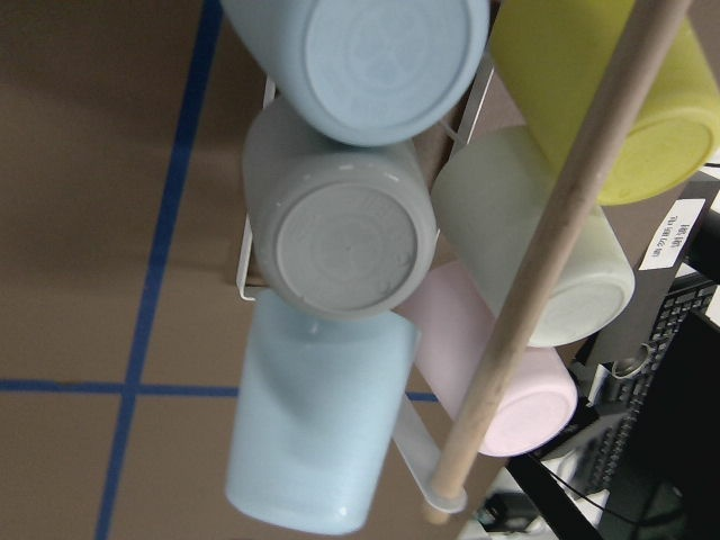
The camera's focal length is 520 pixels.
Query: Asked which side of the wooden dowel the white cup at column 341, row 214 is on, which answer would be a lie, right or left?
Result: right
Query: From the camera's view, is the claim 'the wooden dowel is not left of the pink cup at column 446, row 306' mistaken?
Result: no
Query: To push the white cup at column 341, row 214 toward the yellow cup at column 551, row 47, should I put my hand on the right or left side of the white cup at column 341, row 214, as seen from the camera?
Result: left
